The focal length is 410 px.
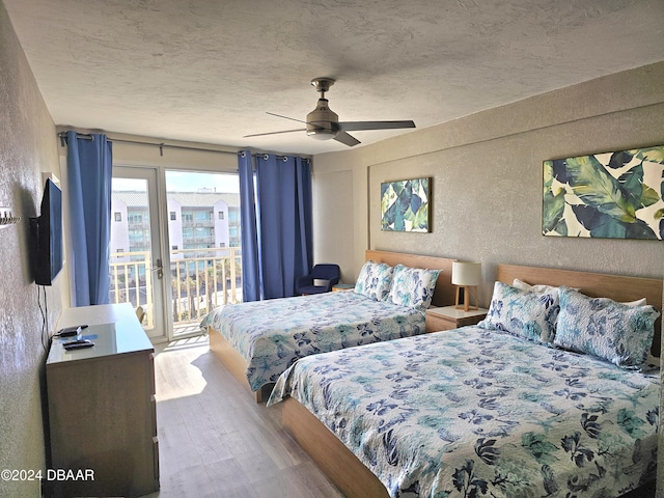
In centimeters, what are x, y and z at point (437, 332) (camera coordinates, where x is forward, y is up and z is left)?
(343, -69, -87)

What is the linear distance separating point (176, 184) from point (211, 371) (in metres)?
2.42

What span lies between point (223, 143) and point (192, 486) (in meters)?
3.96

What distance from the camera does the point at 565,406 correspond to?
6.56 ft

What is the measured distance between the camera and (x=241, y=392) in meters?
3.61

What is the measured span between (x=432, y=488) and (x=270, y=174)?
4732 mm

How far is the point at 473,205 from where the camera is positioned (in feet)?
13.1

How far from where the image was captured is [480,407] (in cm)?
202

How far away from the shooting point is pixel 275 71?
2660 millimetres

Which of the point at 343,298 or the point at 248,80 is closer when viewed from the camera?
the point at 248,80

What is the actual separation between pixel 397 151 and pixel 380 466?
3.66m

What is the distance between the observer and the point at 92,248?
14.6 feet

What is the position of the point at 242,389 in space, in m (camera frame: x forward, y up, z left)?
(3.66, -1.24, 0.79)

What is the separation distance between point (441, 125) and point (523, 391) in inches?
113

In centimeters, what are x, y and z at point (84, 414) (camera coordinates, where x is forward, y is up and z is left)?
(219, -88, 131)

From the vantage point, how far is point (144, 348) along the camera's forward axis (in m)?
2.33

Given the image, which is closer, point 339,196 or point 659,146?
point 659,146

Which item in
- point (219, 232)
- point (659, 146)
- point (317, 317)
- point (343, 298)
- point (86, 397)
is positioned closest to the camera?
point (86, 397)

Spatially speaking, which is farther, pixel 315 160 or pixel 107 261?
pixel 315 160

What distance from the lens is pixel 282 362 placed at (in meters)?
3.34

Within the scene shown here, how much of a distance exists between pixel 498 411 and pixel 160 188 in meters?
4.42

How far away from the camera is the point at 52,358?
2.19 meters

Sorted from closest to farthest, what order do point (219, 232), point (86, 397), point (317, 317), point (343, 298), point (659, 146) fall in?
point (86, 397)
point (659, 146)
point (317, 317)
point (343, 298)
point (219, 232)
